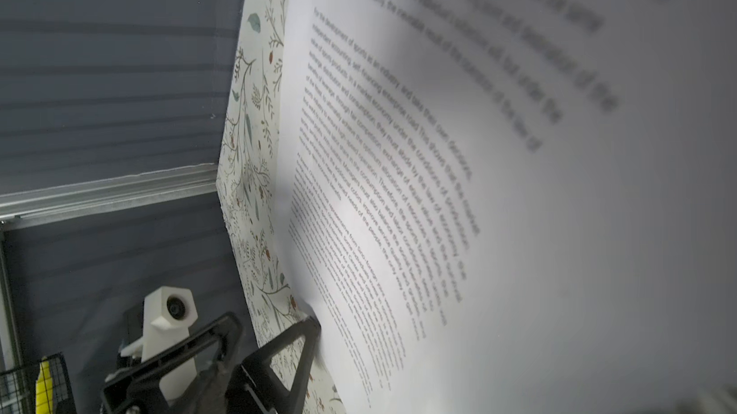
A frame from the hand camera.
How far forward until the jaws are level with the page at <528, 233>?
10 mm
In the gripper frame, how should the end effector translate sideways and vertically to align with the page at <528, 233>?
right by 54 mm / up by 46 mm
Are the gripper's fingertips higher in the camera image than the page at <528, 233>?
no
